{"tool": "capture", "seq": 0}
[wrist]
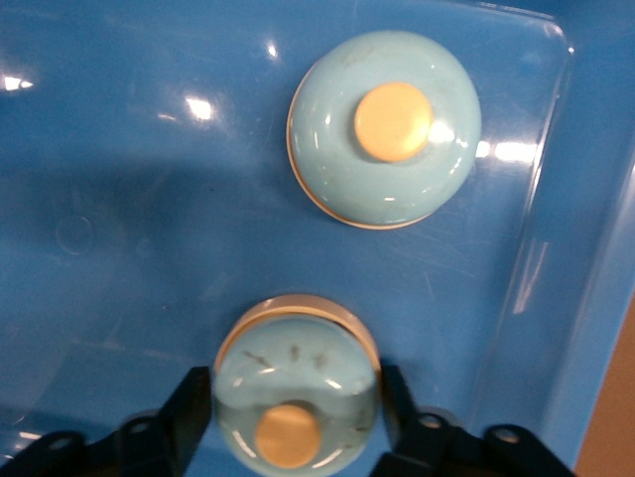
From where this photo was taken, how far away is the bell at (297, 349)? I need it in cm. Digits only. 12.4
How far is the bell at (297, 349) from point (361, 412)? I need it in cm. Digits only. 2.9
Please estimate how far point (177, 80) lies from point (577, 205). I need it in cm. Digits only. 14.6
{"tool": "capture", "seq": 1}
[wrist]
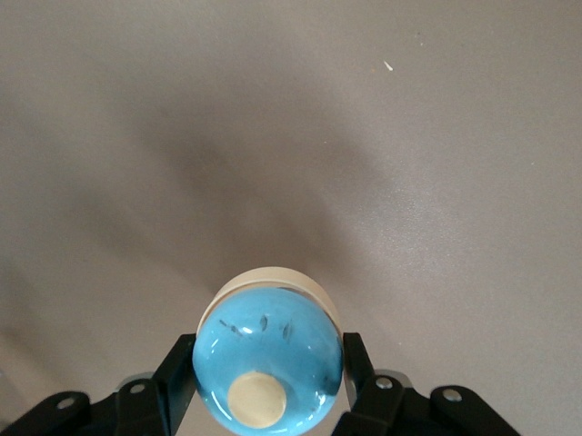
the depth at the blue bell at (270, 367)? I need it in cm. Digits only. 11.7
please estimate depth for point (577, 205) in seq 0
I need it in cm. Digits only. 12.4
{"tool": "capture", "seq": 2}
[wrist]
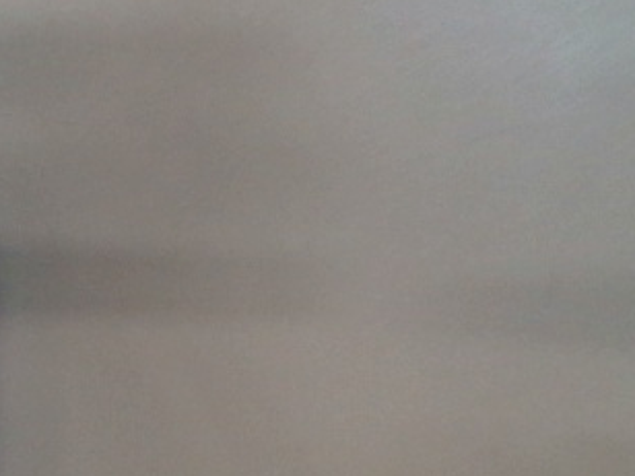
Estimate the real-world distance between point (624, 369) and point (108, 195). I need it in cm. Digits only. 23.4
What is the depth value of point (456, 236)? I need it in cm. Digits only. 34.3
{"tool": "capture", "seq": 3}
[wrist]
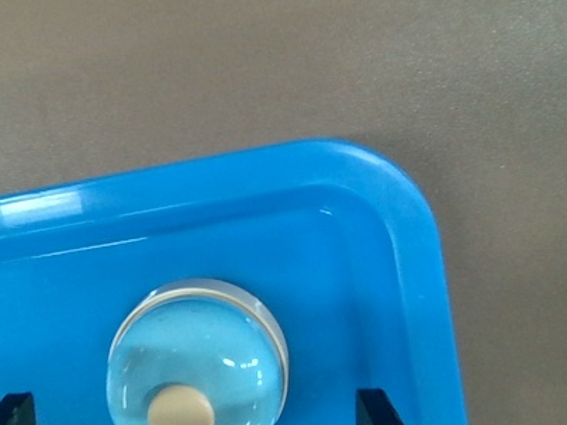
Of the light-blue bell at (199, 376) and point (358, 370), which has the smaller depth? light-blue bell at (199, 376)
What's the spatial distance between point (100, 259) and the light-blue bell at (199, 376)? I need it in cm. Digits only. 6.2
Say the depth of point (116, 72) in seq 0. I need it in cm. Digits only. 14.3
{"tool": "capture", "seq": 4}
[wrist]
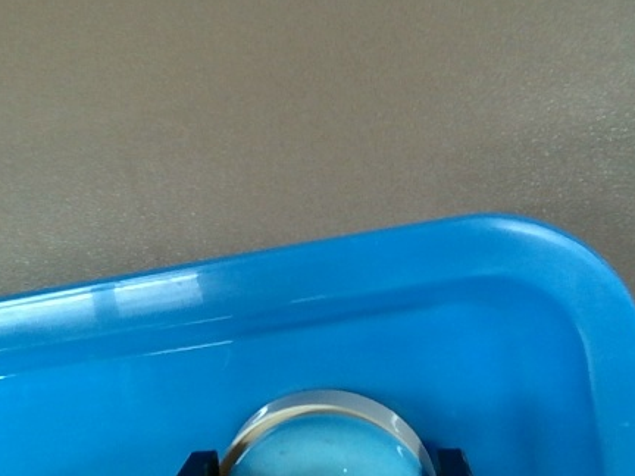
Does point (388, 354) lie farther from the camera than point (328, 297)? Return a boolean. True
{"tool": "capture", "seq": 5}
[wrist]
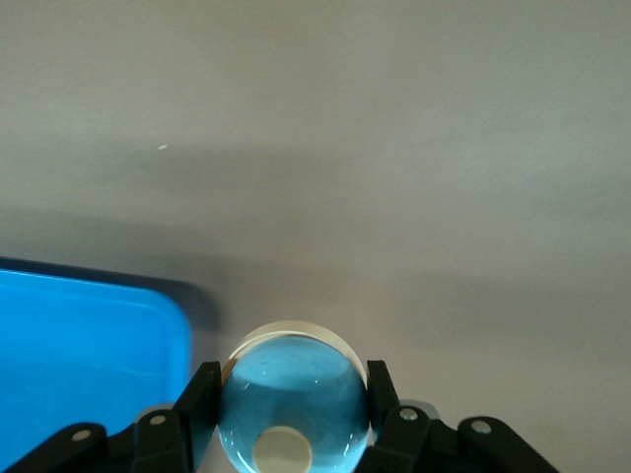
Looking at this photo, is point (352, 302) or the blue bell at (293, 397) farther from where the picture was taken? point (352, 302)
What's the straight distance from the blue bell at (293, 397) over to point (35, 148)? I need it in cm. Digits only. 29.7
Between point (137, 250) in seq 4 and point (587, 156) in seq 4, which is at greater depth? point (137, 250) in seq 4
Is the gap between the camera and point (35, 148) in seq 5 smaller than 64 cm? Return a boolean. True
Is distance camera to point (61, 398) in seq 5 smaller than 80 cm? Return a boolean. True
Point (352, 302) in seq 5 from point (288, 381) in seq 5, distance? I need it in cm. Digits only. 17.9
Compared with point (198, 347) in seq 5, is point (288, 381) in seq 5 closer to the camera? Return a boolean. True
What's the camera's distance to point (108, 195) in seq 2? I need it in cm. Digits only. 33.1
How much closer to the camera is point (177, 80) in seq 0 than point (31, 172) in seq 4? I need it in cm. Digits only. 3.6
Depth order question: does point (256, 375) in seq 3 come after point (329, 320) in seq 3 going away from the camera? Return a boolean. False
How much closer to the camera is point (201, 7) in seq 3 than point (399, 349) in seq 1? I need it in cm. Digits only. 3.0
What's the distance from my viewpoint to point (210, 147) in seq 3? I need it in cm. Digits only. 19.4
